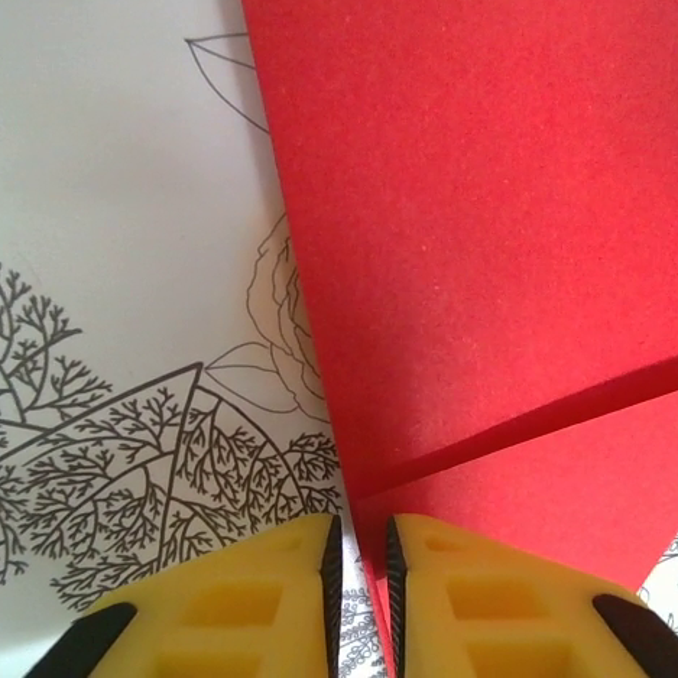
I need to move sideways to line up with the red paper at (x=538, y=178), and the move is 3 centimetres to the right.
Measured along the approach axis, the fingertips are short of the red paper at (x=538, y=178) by 3 centimetres.
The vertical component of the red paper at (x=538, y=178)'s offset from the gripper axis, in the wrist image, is 5 centimetres up.
